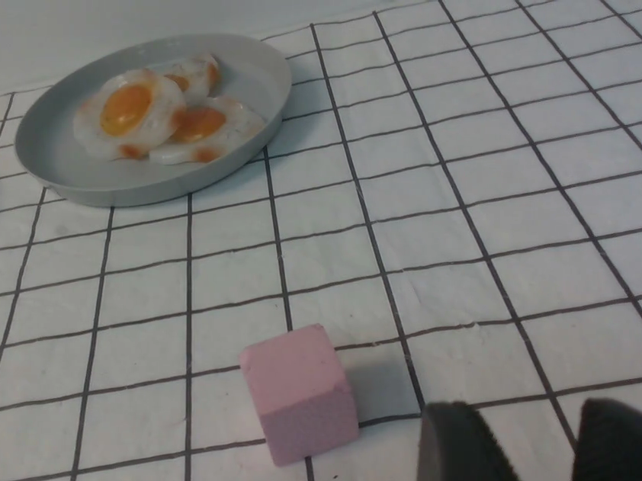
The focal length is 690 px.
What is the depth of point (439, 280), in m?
0.321
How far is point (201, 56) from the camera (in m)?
0.502
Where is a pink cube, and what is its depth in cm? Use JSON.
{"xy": [302, 395], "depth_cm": 24.5}
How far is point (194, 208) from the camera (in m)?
0.401
